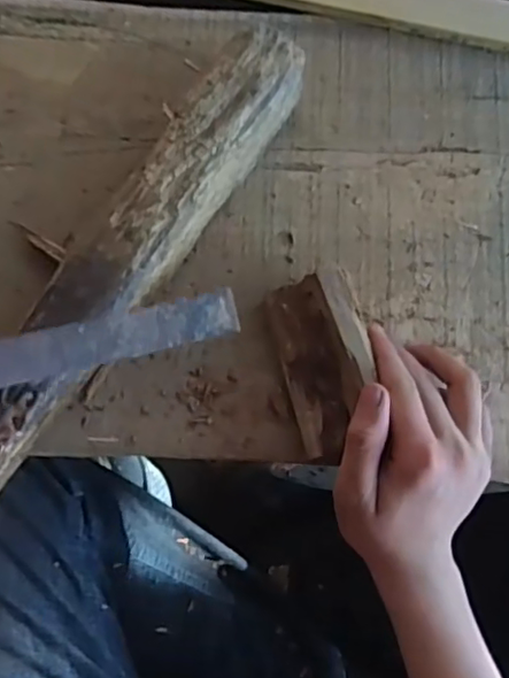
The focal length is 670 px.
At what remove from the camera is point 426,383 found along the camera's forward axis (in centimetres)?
37.5

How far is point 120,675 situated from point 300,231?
32.5 cm

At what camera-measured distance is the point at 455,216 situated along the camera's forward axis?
43.8 cm

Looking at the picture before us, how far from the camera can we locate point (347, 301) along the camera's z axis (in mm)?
382

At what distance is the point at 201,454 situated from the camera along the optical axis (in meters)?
0.399

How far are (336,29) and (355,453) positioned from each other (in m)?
0.298

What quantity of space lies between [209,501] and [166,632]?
149mm

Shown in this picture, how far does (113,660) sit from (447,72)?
466 mm

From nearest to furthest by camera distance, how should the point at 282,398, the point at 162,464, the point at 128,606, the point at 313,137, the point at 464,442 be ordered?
the point at 464,442 → the point at 282,398 → the point at 313,137 → the point at 128,606 → the point at 162,464

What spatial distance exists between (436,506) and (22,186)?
318 millimetres

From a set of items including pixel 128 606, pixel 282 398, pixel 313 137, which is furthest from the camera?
pixel 128 606

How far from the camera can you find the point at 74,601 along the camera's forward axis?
463mm

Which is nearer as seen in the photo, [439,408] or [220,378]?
[439,408]

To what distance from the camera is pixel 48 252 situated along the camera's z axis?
426 millimetres

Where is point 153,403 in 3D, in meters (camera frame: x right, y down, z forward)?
(-0.060, 0.040, 0.407)

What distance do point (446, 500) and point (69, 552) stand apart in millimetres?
274

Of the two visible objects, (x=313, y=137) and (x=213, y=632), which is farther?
(x=213, y=632)

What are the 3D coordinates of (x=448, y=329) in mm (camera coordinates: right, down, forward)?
(123, -6, 418)

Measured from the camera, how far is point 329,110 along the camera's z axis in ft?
1.502

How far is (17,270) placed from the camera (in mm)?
426

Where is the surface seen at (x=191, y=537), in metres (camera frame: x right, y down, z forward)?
(-0.055, 0.174, 0.579)

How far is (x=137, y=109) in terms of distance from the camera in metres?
0.458

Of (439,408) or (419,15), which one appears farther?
(419,15)
